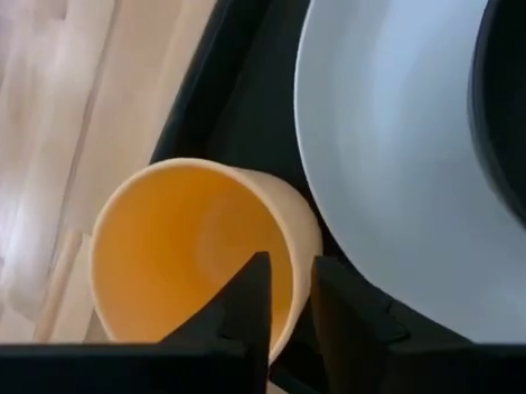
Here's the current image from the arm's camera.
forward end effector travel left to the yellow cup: 9 centimeters
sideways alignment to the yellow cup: 4 centimeters to the left
